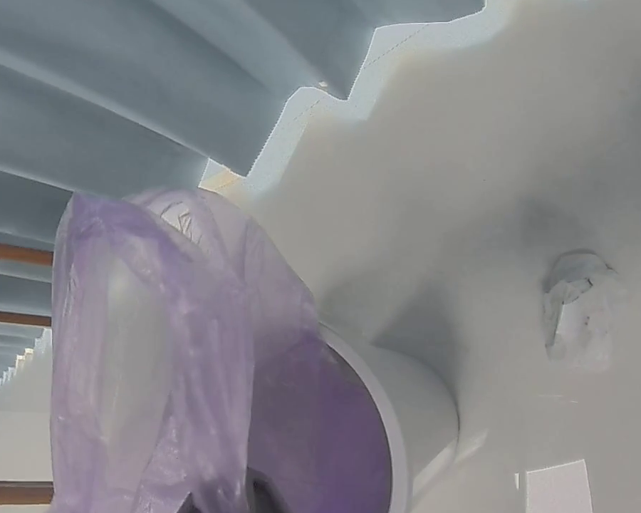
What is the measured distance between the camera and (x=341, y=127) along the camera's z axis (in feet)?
1.908

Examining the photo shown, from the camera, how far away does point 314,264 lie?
1.811 ft

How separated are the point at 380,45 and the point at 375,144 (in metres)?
0.174

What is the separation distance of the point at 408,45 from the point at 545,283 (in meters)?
0.394

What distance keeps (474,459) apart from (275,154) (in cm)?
55.2

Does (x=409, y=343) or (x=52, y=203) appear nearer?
(x=409, y=343)

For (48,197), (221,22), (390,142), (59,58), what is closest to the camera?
(59,58)

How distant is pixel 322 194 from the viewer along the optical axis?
57.4cm

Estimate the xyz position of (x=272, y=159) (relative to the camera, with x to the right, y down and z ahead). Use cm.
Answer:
(-8.2, -17.4, 65.4)

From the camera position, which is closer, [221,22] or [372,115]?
[221,22]

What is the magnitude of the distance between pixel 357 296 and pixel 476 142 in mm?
248

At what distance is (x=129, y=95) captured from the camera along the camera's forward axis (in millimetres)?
426

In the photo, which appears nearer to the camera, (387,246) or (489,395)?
(489,395)

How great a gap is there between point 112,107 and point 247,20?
20.5 cm

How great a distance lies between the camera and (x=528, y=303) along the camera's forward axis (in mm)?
383

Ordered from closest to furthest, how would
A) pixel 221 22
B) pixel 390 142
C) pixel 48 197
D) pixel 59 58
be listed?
pixel 59 58, pixel 221 22, pixel 390 142, pixel 48 197

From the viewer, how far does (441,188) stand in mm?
469

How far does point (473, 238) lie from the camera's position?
0.433 meters

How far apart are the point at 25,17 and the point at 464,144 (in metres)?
0.541

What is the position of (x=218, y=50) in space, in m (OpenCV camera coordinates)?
(-0.135, -0.301, 0.489)

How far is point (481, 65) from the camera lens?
1.534ft

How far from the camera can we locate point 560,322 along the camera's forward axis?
0.286 metres

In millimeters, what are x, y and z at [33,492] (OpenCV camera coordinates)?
(-383, 325, 347)
